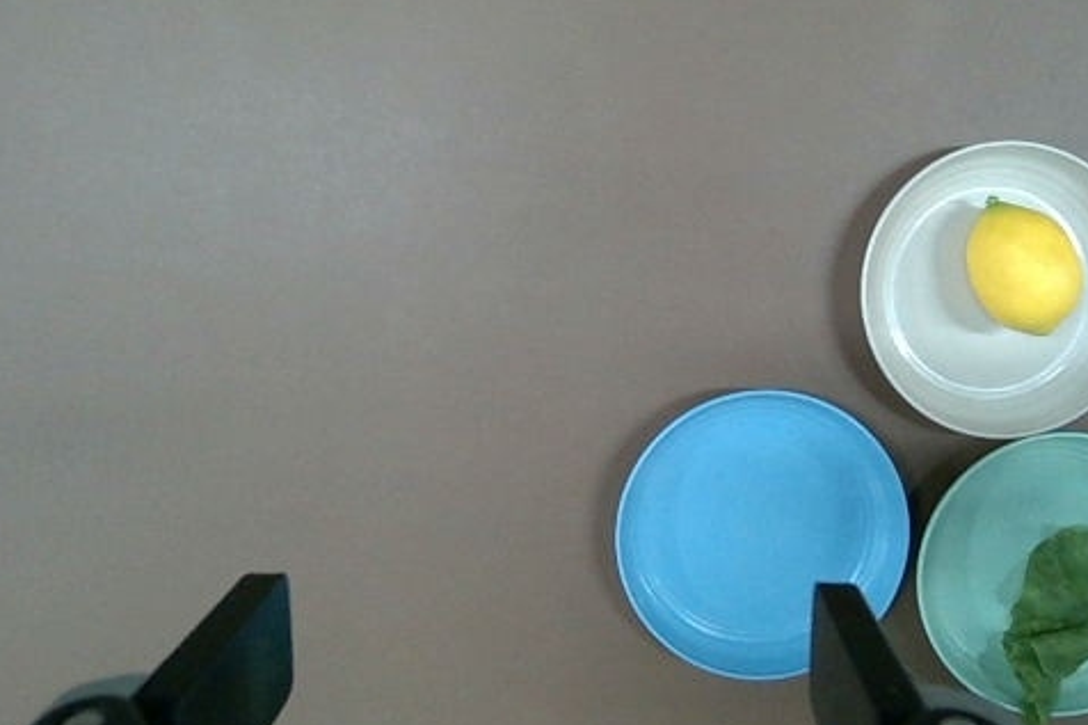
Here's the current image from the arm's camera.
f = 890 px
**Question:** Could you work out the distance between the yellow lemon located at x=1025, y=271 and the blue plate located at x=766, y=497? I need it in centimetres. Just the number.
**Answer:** 22.4

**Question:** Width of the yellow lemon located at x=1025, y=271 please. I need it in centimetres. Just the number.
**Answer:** 7.6

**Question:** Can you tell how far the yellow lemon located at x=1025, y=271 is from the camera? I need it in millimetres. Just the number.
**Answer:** 552

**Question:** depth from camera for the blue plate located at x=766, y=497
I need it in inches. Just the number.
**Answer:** 24.0

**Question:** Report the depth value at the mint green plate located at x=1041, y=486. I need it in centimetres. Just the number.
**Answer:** 61.0

